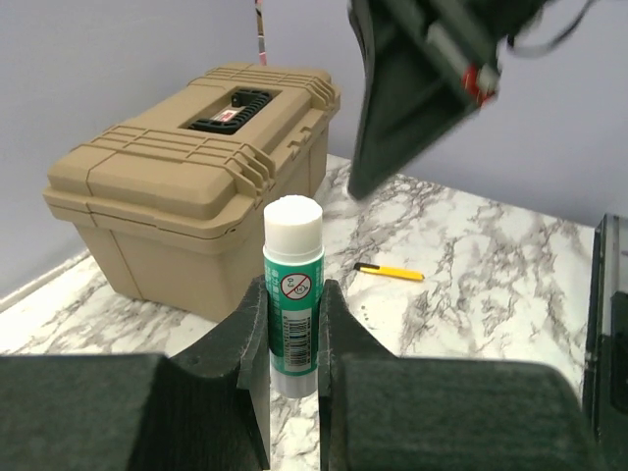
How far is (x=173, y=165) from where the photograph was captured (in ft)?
1.349

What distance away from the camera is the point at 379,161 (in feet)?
0.723

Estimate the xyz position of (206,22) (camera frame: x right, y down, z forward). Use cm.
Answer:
(-21.1, -41.6, 72.7)

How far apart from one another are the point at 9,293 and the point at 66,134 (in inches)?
9.89

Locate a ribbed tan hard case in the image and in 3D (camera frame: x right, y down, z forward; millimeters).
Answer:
[186, 186], at (-128, -52, 378)

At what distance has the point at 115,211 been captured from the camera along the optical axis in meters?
0.403

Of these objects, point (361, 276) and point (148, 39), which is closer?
point (361, 276)

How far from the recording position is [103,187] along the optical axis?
0.401 m

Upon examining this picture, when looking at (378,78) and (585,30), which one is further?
(585,30)

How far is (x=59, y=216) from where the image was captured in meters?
0.438

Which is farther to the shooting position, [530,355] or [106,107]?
[106,107]

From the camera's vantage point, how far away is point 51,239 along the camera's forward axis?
1.963ft

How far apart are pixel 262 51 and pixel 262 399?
3.067 ft

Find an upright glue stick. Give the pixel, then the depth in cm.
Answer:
[292,245], 11.2 cm

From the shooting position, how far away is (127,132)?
0.467m

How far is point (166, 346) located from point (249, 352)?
0.462 metres

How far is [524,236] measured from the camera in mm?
658

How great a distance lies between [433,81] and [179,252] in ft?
1.060

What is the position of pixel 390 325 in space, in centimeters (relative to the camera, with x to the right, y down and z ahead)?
(9.8, 11.4, 51.6)
